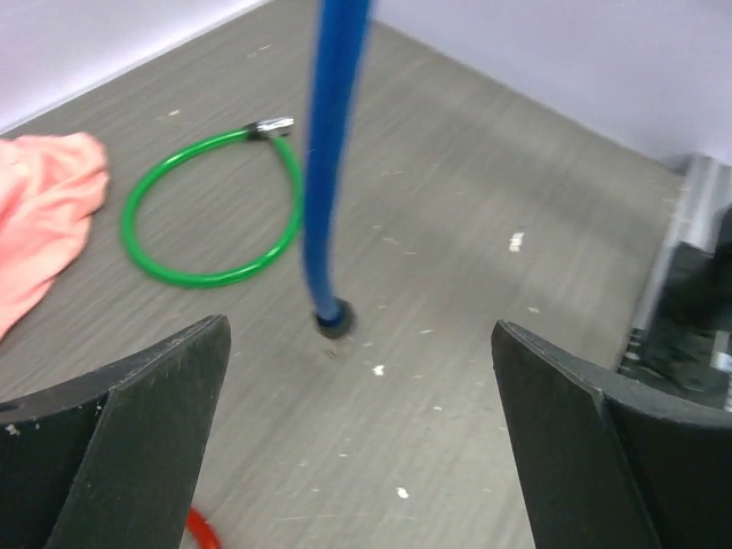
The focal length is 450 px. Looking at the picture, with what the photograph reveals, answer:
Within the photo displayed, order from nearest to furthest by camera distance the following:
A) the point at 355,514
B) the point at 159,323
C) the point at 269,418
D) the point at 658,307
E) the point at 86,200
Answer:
1. the point at 355,514
2. the point at 269,418
3. the point at 159,323
4. the point at 86,200
5. the point at 658,307

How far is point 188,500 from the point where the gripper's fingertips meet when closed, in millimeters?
69

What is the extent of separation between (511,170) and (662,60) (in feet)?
0.896

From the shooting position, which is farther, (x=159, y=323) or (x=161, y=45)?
(x=161, y=45)

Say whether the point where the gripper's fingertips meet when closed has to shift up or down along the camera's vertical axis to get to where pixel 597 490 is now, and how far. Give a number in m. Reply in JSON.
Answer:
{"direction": "down", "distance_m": 0.023}

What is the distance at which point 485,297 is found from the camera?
1.580 ft

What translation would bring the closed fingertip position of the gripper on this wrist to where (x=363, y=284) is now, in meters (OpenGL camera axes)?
(-0.001, 0.009, -0.321)

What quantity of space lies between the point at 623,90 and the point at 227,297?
0.650 meters

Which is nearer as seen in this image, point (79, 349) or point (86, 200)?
point (79, 349)

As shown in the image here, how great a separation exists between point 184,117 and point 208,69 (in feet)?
0.350

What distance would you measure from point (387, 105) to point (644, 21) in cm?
36.5

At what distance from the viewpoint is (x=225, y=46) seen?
2.181 feet

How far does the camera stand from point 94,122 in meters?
0.545

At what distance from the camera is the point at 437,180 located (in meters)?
0.570

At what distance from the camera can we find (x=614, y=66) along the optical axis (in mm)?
658

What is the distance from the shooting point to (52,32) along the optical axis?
52.7cm

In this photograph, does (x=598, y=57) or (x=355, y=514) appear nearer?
(x=355, y=514)

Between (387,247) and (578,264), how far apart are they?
8.97 inches

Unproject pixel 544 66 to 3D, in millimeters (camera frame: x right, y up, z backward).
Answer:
(285, 335, -710)

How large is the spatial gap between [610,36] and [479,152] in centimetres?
26.3

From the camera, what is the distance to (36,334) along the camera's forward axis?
0.395 m

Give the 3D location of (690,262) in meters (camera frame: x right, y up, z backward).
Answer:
(0.388, 0.017, -0.532)

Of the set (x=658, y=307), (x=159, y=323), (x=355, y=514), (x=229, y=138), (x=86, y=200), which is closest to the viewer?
(x=355, y=514)

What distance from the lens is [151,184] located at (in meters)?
0.502

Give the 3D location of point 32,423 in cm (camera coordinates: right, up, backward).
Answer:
(-4.6, -2.0, -6.2)

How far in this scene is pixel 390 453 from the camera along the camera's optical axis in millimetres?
382

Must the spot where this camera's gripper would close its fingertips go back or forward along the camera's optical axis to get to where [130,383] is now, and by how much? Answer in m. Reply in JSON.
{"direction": "back", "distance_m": 0.062}
